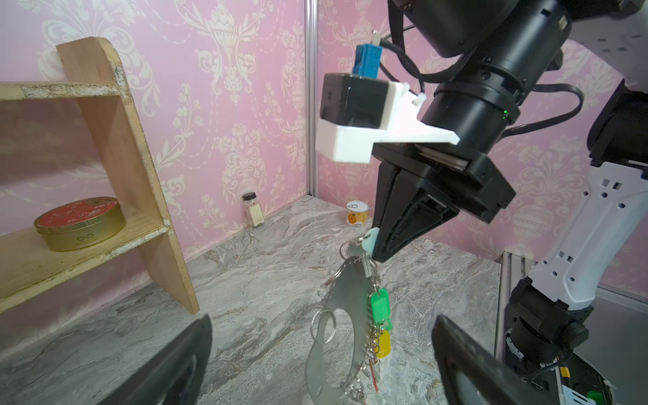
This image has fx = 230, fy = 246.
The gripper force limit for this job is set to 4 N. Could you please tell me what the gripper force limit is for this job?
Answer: 4 N
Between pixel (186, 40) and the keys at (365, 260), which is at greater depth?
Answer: Pixel (186, 40) sits farther back.
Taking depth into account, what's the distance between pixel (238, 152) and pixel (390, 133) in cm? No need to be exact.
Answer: Straight line: 66 centimeters.
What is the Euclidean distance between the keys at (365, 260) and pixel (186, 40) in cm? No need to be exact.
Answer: Close to 63 centimeters.
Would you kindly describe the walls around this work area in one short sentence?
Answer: The walls are pink with a pale floral, ornamental pattern.
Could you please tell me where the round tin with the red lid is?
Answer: On the wooden shelf
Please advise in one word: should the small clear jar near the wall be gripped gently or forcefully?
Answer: Gently
